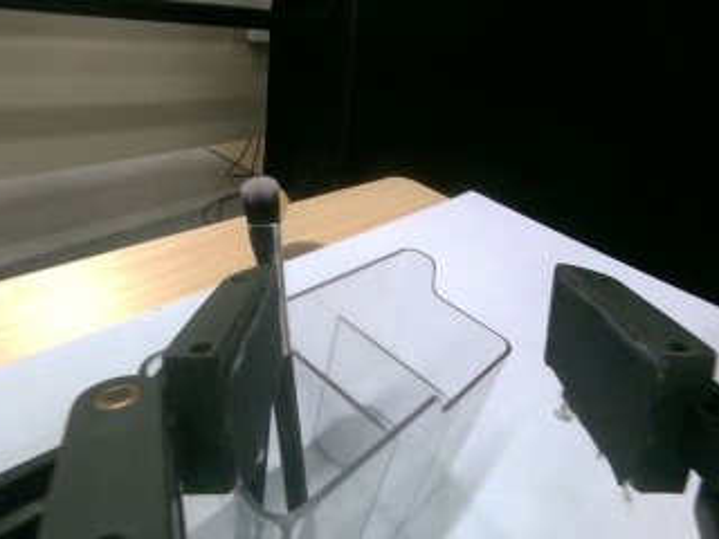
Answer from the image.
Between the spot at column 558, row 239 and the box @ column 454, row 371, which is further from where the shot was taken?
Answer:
the spot at column 558, row 239
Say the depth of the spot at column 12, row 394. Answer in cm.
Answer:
22.8 cm
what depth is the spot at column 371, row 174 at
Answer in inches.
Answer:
58.2 in
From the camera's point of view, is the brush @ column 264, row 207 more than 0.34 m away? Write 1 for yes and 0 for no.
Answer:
0
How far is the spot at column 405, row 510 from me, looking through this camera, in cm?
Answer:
19.4 cm
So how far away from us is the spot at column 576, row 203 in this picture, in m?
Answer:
1.094 m
